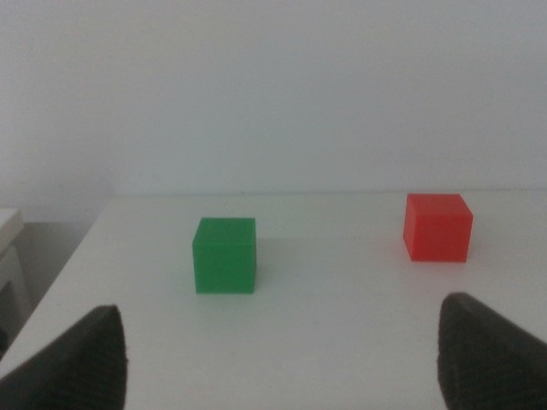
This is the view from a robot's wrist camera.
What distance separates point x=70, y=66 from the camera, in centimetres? 57.6 cm.
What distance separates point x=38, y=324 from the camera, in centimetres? 42.4 cm.
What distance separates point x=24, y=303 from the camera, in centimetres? 65.3 cm.
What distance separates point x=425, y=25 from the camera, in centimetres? 57.1 cm.
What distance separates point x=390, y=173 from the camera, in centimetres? 63.6 cm.
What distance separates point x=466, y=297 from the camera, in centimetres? 11.1 cm.
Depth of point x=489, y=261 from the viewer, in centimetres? 51.0 cm.
